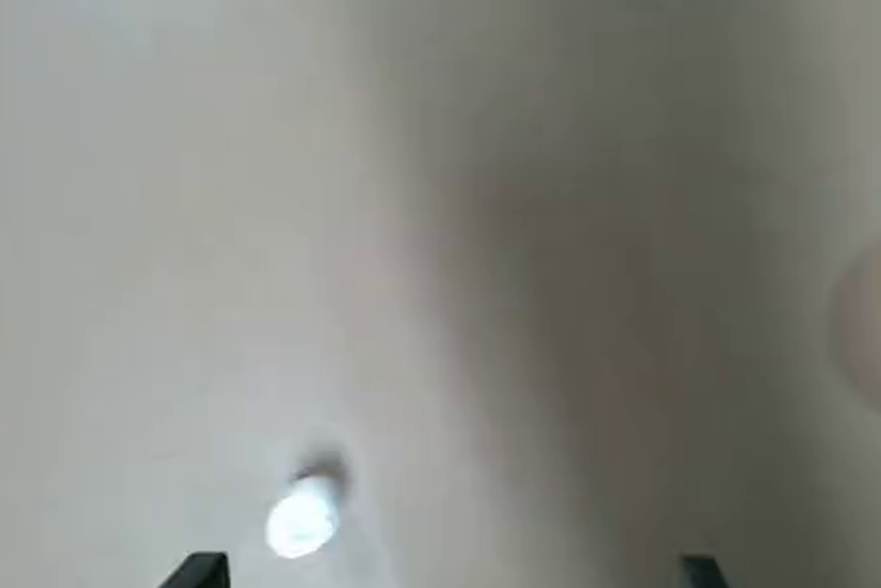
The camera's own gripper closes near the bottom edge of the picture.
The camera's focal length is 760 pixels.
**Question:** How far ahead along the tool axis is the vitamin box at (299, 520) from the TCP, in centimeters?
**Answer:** approximately 26 centimeters

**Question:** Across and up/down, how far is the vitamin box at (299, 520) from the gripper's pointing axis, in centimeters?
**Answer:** left by 11 centimeters; down by 10 centimeters

